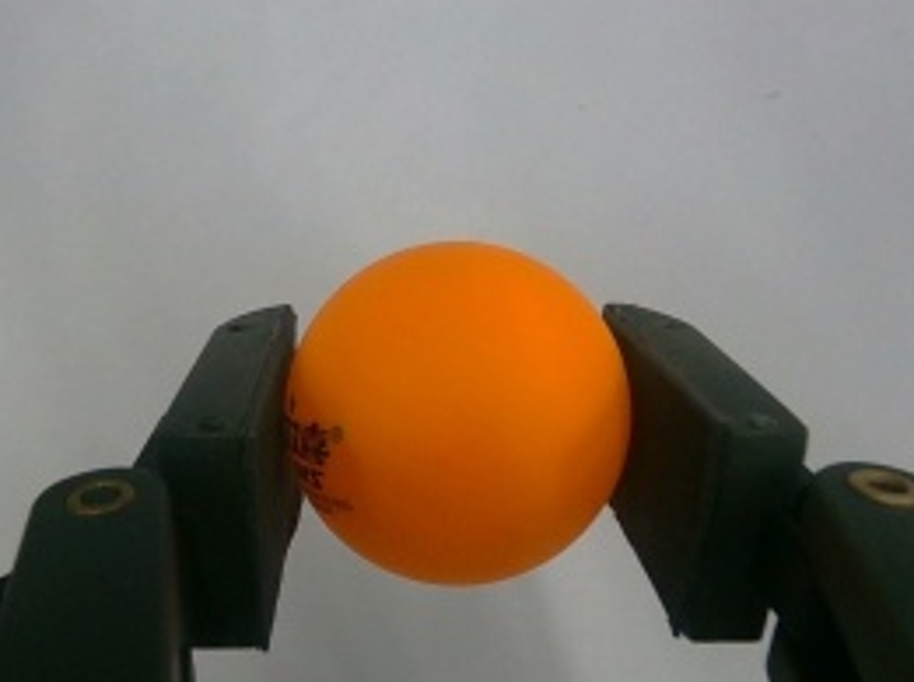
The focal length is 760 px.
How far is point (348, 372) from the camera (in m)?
0.09
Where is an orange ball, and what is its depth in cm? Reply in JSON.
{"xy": [460, 375], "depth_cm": 8.5}
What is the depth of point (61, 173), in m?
0.20
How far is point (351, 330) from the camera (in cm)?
9.1
